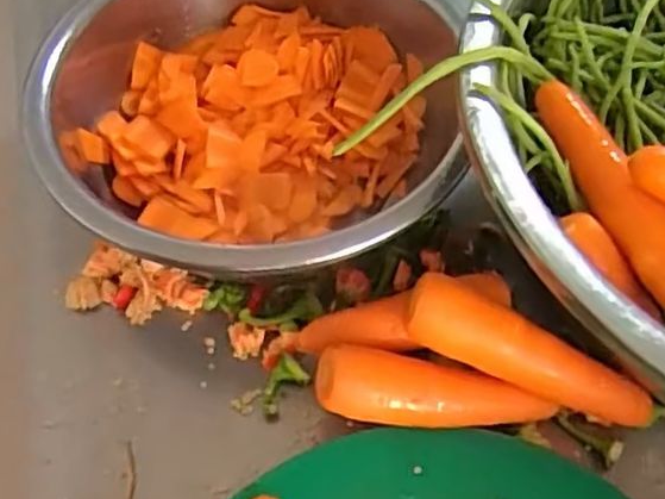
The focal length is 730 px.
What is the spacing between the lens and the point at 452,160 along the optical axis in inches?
21.34

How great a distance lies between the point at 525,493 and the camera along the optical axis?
20.71 inches

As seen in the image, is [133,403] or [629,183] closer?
[629,183]

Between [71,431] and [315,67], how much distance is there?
0.368 m

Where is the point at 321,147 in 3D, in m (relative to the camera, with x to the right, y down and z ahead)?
(-0.009, -0.095, 0.667)

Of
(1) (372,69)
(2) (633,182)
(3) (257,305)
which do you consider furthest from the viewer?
(1) (372,69)

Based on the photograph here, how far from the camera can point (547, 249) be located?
1.485 ft

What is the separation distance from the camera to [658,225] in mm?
497

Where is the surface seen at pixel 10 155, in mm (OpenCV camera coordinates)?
(-1075, -324, 2501)

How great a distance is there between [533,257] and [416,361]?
0.127 metres

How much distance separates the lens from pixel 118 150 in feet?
2.191

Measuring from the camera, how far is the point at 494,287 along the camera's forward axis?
54.9cm

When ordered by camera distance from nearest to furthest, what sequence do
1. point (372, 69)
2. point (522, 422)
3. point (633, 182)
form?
point (633, 182)
point (522, 422)
point (372, 69)

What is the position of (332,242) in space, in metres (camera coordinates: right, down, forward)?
(0.001, -0.007, 0.520)

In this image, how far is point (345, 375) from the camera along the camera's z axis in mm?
519

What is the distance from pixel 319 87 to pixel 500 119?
0.744ft

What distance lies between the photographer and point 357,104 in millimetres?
688

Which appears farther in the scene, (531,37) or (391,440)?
(531,37)

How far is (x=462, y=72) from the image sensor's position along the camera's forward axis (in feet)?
1.725

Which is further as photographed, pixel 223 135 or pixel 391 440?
pixel 223 135

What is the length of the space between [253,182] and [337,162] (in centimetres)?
7.9

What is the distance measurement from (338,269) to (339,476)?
162 mm

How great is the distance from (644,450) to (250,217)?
14.30 inches
